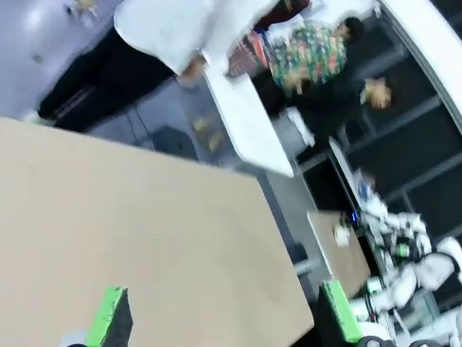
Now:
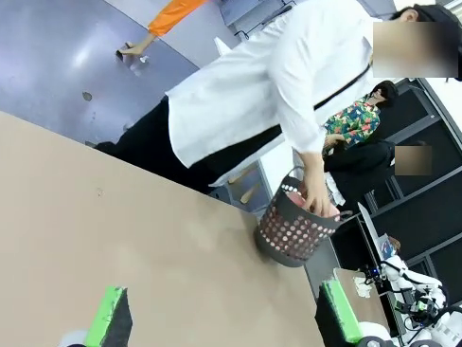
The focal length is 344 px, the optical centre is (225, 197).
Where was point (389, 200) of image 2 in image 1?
[361, 136]
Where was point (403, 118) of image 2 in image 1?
[372, 54]
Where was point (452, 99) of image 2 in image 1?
[421, 34]
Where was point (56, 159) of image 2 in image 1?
out of view
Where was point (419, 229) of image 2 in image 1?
[394, 166]
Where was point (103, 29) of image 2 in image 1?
out of view
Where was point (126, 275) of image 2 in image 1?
[72, 258]
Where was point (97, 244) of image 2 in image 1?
[37, 228]
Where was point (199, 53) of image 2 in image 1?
out of view
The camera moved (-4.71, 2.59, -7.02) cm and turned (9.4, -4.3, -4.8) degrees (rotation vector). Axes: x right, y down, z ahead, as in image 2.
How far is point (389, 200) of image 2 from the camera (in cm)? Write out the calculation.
In image 1: (361, 136)
Lens distortion: too large to triangulate
Depth ~ 414.0 cm
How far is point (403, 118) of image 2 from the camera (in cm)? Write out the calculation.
In image 1: (372, 54)
Lens distortion: too large to triangulate
Depth ~ 406.4 cm
